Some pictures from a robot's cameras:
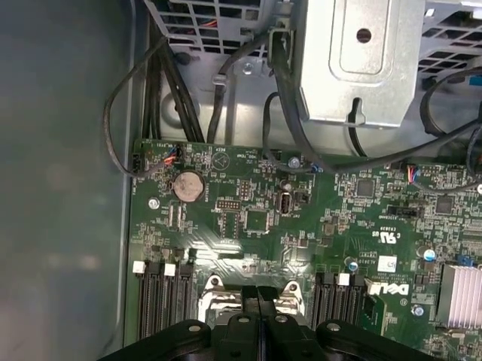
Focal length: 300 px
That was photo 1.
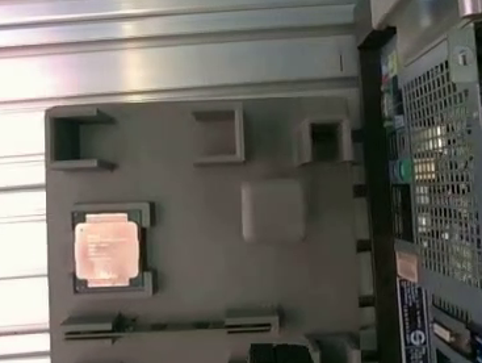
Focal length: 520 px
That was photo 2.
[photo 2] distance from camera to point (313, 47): 37.8 cm
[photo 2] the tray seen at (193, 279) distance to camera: 36.7 cm
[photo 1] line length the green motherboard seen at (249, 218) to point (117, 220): 8.9 cm
